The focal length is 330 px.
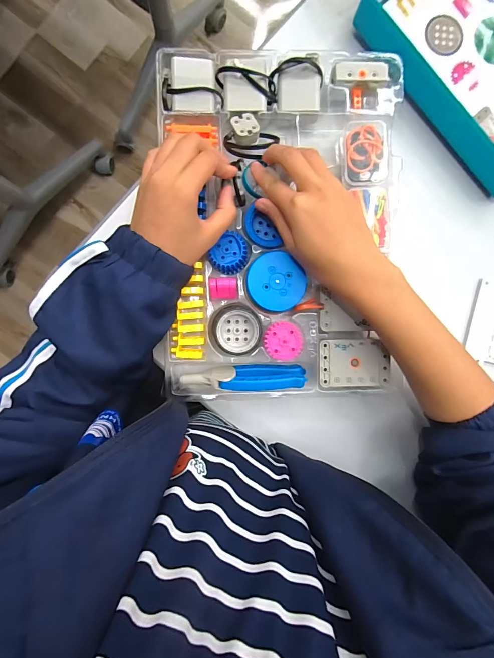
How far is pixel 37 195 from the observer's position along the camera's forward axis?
78.1 centimetres

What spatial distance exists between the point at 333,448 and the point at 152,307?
0.254 metres

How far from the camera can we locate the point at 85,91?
0.935m

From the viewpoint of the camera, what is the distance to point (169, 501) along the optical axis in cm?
18.6

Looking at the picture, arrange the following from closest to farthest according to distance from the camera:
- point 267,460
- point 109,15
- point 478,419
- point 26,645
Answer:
point 26,645 → point 267,460 → point 478,419 → point 109,15

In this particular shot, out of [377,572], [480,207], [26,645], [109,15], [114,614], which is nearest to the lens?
[26,645]

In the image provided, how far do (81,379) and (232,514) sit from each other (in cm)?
22.1

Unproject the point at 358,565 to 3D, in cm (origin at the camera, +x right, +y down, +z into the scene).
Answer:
(5.9, 12.6, 17.6)

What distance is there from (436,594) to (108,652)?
0.479 ft

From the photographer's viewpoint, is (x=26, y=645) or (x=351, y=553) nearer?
(x=26, y=645)

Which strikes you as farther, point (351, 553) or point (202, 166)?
point (202, 166)

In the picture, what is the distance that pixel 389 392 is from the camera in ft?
1.250

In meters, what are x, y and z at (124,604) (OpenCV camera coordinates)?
(-0.052, 0.116, 0.139)

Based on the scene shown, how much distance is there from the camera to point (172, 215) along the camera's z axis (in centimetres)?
27.4

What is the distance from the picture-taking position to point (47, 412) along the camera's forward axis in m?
0.320

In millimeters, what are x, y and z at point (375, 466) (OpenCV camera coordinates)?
(149, 160, 384)

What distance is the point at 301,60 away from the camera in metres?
0.329

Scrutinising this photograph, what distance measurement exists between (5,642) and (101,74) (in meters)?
1.209

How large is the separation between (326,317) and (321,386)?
73 mm

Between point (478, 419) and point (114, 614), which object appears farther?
point (478, 419)

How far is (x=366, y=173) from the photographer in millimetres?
345

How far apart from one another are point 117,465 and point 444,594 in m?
0.168

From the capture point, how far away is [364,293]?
28.1cm
